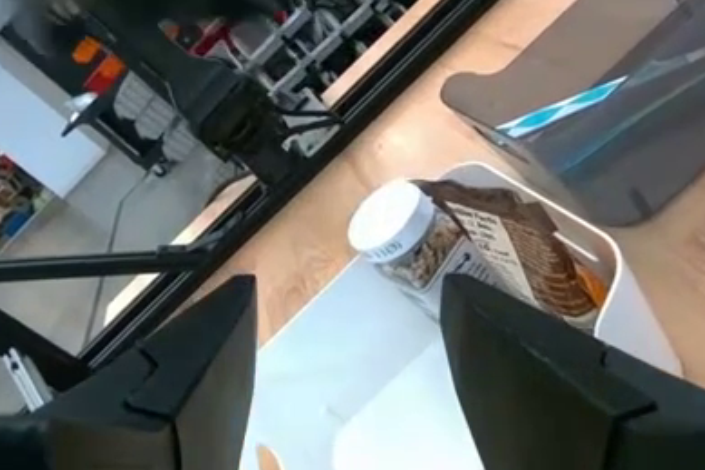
Give me the side offset to the brown pouch, measured from the fingertips. Answer in mm. Just the number. Count right as positive. -> 78
What's the left-right separation from the fingertips to the white-lidded bottle? Answer in mm. Just the number. Use signs: + is right. -> 44
